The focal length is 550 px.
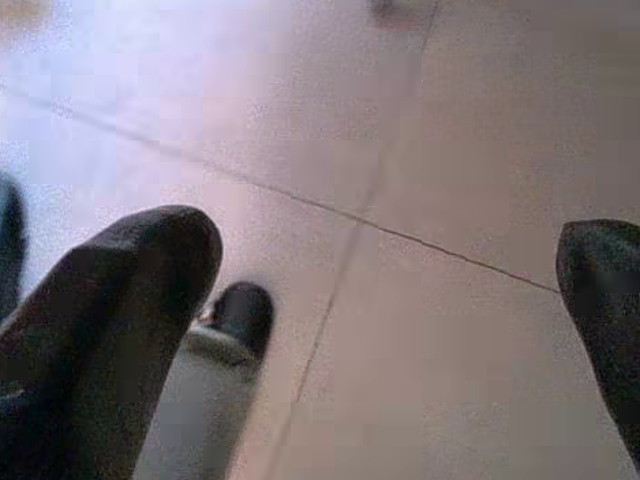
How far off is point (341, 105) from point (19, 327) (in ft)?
1.958

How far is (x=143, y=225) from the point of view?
0.283 feet

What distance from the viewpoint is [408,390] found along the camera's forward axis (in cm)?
64.6

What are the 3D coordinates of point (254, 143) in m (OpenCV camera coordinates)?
(-0.076, -0.113, 0.635)

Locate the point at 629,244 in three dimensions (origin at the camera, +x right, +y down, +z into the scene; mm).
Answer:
(47, 1, 82)

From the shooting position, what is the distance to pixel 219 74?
632 millimetres

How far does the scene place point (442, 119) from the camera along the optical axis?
63.4 centimetres

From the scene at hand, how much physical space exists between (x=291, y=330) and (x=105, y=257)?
580mm

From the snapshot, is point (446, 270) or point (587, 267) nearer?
point (587, 267)

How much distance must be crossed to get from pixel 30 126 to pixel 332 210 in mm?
365

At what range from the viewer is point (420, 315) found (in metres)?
0.642

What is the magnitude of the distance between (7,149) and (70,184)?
0.084m

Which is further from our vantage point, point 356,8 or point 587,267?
point 356,8

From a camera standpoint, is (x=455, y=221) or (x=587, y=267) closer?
(x=587, y=267)

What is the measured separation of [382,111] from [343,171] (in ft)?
0.279

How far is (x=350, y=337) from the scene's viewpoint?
644mm

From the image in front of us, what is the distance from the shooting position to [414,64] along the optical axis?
2.066ft

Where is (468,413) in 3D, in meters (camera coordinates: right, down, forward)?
(0.173, 0.201, 0.647)

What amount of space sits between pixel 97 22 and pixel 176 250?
0.645 meters

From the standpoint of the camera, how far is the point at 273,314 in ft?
2.113

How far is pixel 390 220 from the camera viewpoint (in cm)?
64.0
